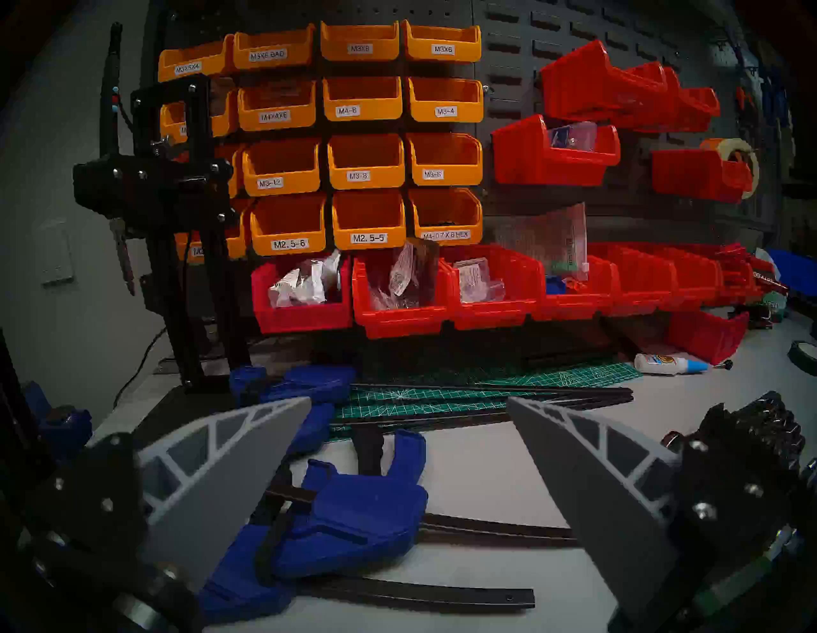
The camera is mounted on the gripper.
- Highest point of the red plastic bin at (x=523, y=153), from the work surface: 306 millimetres
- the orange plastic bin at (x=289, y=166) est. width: 92 millimetres
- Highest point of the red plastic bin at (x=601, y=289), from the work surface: 149 millimetres
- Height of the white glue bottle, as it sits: 20 millimetres
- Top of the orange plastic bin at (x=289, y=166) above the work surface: 300 millimetres
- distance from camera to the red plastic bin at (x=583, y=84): 334 millimetres
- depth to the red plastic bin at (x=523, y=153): 354 millimetres
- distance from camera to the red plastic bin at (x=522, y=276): 358 millimetres
